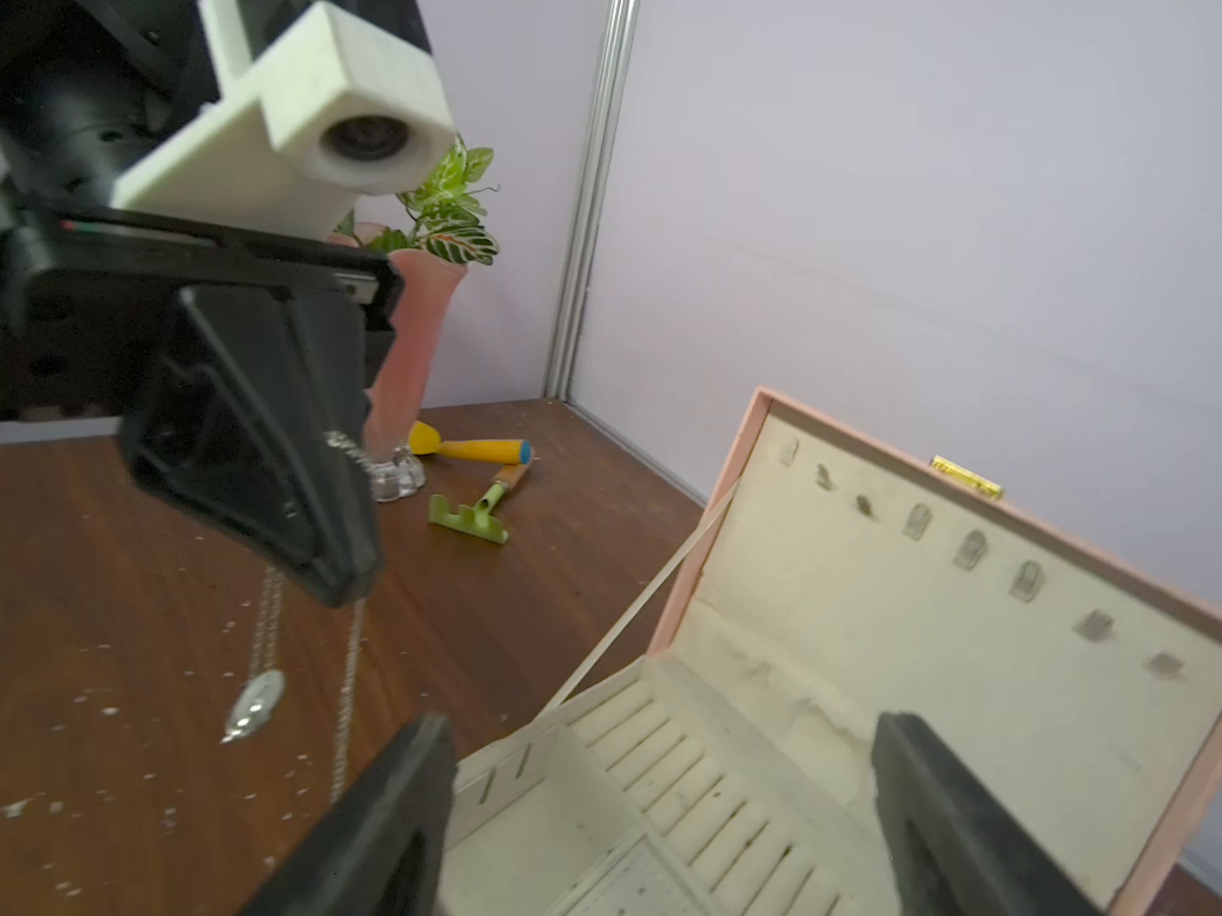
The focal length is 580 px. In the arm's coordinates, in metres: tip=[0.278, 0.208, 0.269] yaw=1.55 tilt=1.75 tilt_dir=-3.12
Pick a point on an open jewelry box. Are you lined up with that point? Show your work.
Open jewelry box: at (959, 642)
Where the gripper would land if lowered straight down: below the image
Gap right in the image: about 0.172 m
Gap up in the image: about 0.161 m
Image right, in the arm's axes = (cos(yaw), sin(yaw)) = (cos(1.55), sin(1.55)) = (0.021, 1.000)
Image up, in the arm's axes = (-sin(yaw), cos(yaw)) = (-1.000, 0.021)
Move = gap right * image right + gap up * image up = 0.172 * (0.021, 1.000) + 0.161 * (-1.000, 0.021) = (-0.157, 0.175) m
Target = tip + move = (0.278, 0.208) + (-0.157, 0.175) = (0.121, 0.383) m
Distance to move = sqrt((-0.157)^2 + 0.175^2) = 0.235 m
Lined up (within 0.02 m)? 0.235 >= 0.02, so no
